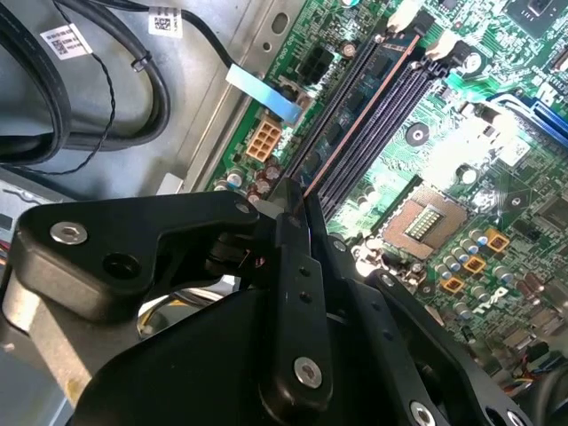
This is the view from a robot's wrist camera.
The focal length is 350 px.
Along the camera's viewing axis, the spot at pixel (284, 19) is 6.3 in out.
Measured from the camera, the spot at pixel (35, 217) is 2.7 in away.
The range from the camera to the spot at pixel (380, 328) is 3.2 in.
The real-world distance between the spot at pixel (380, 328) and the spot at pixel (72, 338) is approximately 2.5 in.
